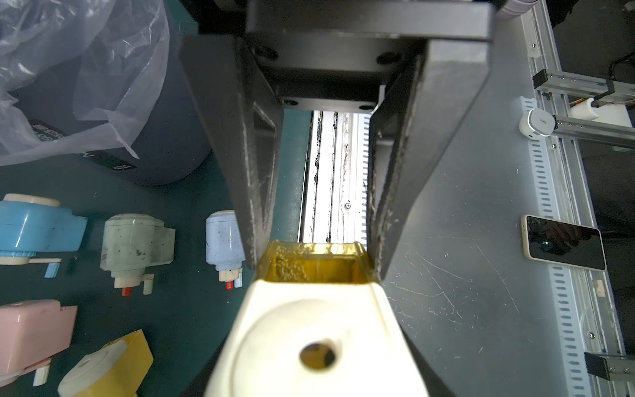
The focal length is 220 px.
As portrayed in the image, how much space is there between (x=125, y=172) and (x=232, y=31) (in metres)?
0.324

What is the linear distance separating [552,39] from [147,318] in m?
0.995

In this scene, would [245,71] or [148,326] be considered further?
[148,326]

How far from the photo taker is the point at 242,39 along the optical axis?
0.065 meters

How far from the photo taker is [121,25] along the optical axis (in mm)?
159

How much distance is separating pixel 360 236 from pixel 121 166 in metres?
0.352

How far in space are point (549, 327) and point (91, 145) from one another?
678mm

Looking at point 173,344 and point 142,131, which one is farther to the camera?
point 173,344

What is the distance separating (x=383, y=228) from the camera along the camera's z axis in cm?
8.2

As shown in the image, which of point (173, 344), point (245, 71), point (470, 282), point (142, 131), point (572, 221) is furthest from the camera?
point (572, 221)

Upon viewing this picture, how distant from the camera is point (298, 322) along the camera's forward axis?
6.0 cm

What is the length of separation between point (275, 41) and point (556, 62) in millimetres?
784

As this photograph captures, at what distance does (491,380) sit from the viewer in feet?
1.166

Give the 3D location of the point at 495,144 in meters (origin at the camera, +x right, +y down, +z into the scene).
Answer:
(0.374, -0.091, 0.458)

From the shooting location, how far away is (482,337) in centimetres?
36.9

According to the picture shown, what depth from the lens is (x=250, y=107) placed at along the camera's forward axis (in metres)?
0.075

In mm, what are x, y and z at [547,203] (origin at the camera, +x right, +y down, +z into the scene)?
(463, 23, 440)

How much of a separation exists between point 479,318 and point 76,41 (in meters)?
0.561

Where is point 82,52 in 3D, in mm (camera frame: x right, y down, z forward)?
(-139, -79, 134)

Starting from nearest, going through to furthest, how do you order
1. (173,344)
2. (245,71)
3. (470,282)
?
(245,71)
(173,344)
(470,282)

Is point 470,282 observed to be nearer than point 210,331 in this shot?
No

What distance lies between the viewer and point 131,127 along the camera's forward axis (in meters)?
0.203

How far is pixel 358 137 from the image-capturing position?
16.85 inches
